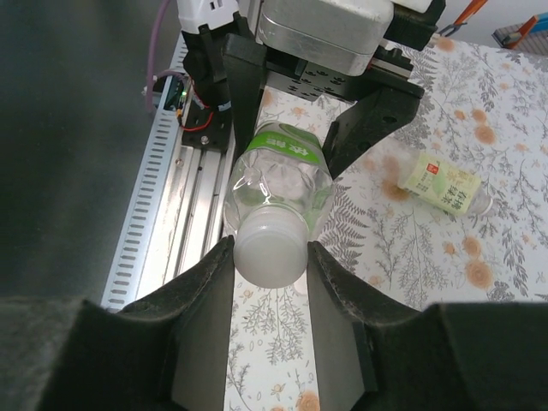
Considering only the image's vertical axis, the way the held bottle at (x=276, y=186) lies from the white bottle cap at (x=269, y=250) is up.
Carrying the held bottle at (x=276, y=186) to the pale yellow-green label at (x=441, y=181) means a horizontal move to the right in the frame.
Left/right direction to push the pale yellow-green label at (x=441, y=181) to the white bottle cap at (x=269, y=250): left.
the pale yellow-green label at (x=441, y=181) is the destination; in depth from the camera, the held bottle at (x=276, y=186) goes farther
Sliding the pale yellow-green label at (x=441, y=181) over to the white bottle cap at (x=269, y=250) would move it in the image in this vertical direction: down.
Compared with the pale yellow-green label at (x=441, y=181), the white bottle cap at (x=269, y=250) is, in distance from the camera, closer.
